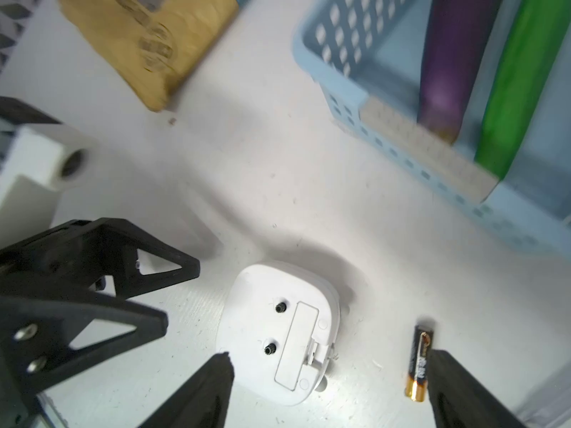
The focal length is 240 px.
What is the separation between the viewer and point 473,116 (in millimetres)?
180

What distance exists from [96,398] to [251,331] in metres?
0.216

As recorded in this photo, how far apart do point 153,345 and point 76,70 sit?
348mm

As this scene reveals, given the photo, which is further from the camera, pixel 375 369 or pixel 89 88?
pixel 89 88

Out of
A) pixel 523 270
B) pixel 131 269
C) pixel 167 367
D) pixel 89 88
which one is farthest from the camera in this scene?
pixel 89 88

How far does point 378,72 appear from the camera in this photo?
0.215m

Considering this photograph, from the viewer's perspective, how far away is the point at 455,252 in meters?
0.172

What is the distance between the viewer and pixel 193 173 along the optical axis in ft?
0.887

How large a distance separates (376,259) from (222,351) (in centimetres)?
14.3

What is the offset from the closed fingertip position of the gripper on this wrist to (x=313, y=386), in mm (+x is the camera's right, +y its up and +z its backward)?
(8, -60, -72)

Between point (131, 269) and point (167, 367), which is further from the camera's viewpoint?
point (167, 367)

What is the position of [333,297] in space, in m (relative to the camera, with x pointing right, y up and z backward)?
(0.039, -0.062, -0.183)

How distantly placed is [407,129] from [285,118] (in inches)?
5.66

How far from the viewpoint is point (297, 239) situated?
21.9 cm

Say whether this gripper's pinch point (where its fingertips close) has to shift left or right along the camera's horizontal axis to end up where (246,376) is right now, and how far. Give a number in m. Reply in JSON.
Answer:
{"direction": "left", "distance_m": 0.041}

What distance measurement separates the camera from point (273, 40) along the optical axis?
0.856 feet

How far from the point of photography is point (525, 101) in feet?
0.494

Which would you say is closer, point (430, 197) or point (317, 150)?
point (430, 197)

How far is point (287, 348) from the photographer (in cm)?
17.3

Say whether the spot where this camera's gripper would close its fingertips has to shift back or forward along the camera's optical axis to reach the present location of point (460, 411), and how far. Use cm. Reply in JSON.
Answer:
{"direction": "back", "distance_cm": 3.2}

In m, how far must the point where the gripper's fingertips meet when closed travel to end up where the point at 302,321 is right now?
0.082

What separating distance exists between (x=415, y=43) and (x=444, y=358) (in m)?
0.238

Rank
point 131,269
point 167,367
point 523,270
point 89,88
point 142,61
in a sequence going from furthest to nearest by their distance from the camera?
point 89,88 → point 142,61 → point 167,367 → point 131,269 → point 523,270

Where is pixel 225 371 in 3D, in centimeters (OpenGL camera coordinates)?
(-2.1, -5.4, -8.8)

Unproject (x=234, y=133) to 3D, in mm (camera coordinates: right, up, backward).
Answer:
(-50, 78, -260)

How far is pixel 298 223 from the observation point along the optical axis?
8.71 inches

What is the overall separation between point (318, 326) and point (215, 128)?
213 millimetres
